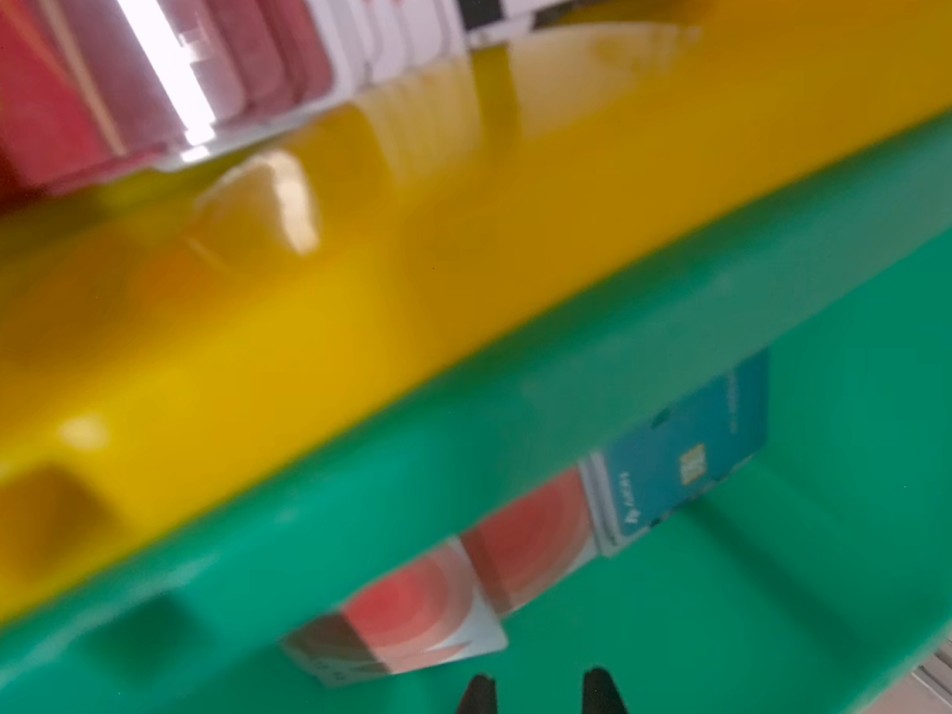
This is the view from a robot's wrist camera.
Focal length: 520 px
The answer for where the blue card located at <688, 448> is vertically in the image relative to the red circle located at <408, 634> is up.
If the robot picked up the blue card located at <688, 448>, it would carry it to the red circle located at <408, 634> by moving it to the left in the frame.
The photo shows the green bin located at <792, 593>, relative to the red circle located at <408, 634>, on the right.
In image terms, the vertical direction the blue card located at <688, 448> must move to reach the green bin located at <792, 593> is down.
